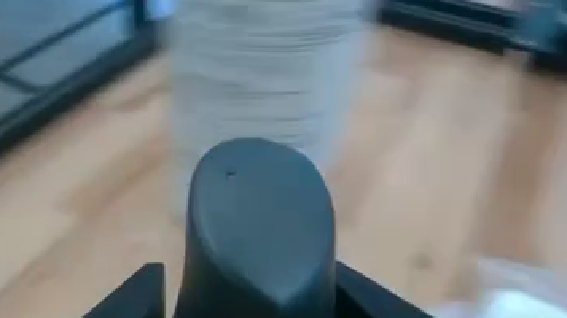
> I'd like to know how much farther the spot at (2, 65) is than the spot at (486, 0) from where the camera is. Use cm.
137.5
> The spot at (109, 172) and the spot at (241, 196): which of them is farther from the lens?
spot at (109, 172)
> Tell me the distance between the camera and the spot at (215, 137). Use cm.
28.0
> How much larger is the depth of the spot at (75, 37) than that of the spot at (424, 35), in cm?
170.1
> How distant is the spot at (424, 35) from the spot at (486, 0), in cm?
14.0
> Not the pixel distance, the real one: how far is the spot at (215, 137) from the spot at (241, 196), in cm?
21.1
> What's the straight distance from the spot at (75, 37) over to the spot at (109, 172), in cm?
217.9
